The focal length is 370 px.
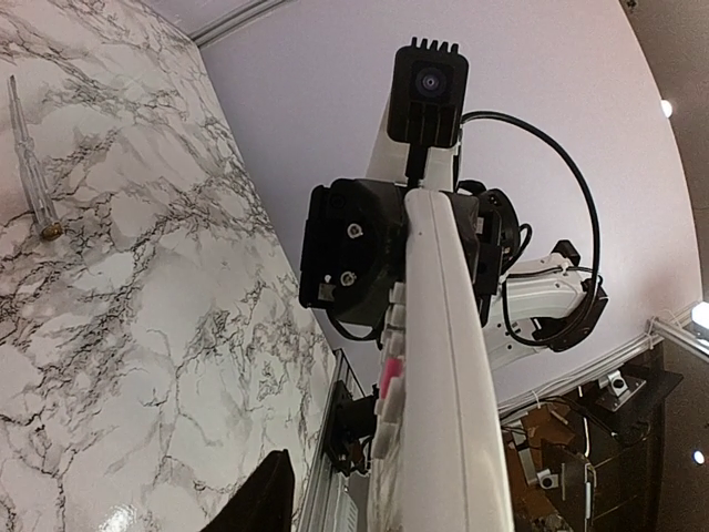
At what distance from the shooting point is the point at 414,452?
2.04 inches

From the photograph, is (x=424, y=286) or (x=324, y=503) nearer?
(x=424, y=286)

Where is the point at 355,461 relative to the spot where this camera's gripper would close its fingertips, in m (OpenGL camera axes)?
(-0.011, -0.228, -0.421)

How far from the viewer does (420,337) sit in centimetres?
7.0

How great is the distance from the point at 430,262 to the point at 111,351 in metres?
0.227

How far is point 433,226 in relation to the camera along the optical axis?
104mm

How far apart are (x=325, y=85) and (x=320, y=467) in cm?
65.2

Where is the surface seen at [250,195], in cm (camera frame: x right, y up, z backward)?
(-19.2, 13.5, -62.1)

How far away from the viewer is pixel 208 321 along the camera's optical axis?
34.8 cm

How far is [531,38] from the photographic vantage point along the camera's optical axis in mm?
619

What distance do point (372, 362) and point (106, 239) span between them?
618 millimetres

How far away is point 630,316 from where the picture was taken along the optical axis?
28.69 inches

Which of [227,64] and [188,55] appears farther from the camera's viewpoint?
[227,64]

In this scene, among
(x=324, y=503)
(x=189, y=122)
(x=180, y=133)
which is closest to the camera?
(x=324, y=503)

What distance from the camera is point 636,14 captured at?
1.421 meters

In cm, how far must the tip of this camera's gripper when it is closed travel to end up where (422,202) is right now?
8.2

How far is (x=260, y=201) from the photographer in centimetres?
70.5

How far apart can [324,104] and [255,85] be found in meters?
0.149

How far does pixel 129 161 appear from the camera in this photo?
30.0cm

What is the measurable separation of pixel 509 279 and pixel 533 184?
17.01 inches

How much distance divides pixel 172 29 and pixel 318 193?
1.923 feet

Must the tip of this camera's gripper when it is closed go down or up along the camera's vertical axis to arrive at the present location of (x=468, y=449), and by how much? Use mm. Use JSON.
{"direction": "up", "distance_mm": 27}

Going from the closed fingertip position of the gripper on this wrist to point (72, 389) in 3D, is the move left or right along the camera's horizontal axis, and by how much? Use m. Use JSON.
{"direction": "left", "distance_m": 0.168}

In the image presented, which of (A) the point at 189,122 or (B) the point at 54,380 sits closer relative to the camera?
(B) the point at 54,380

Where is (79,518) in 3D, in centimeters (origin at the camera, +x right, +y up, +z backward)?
(-14.7, -12.7, -12.7)

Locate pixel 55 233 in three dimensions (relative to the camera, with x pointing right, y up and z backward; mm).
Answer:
(-192, 25, -180)

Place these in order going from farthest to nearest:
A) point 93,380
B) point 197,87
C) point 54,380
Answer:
point 197,87
point 93,380
point 54,380
